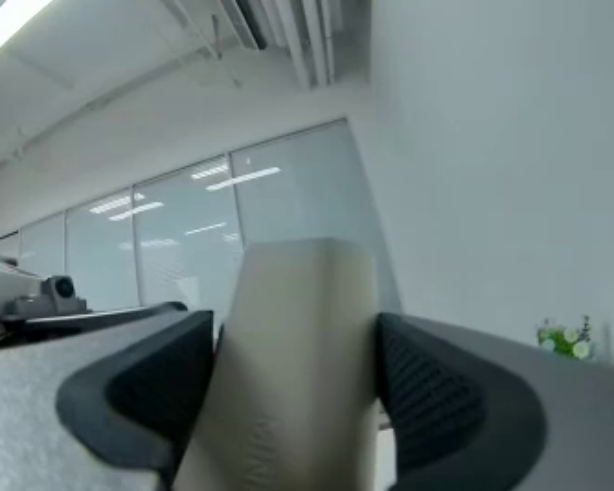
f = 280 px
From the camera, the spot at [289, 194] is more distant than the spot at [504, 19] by 1.89 meters.
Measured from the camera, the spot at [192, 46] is 2.30 meters away.
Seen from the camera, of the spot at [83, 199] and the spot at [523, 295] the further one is the spot at [83, 199].
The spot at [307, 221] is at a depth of 2.34 meters.
